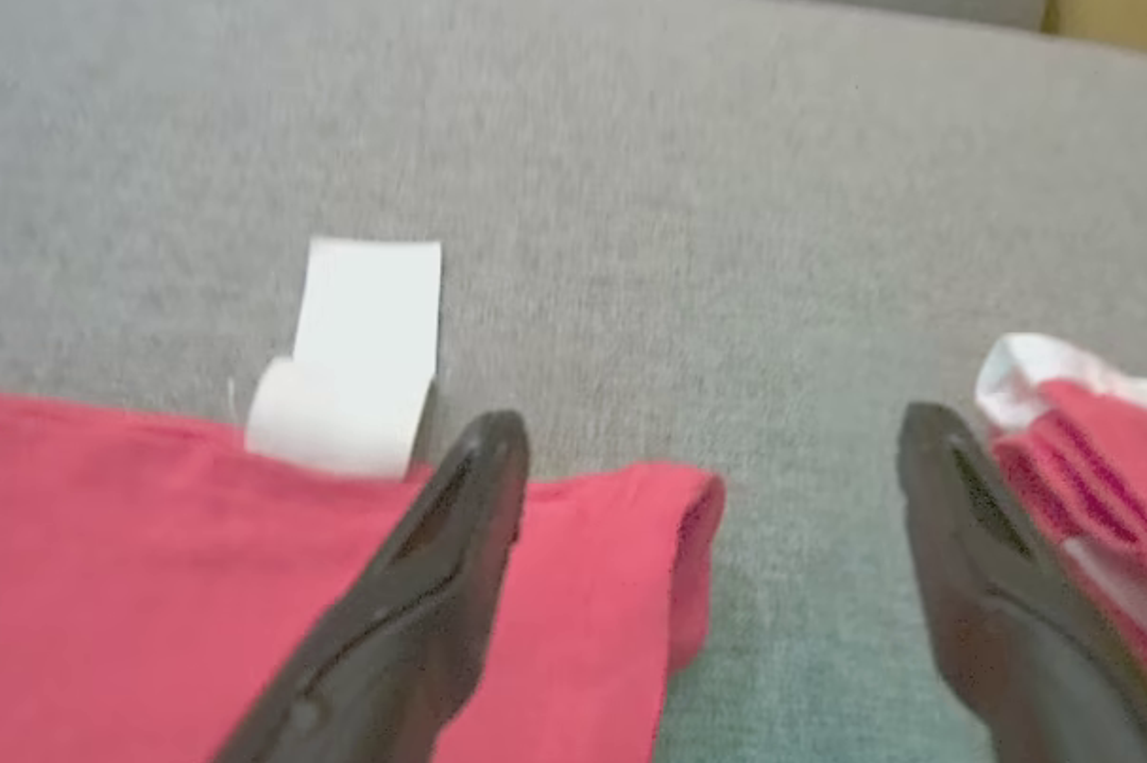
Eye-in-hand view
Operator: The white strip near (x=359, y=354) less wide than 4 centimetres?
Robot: yes
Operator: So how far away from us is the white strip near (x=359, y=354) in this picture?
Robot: 16.7 centimetres
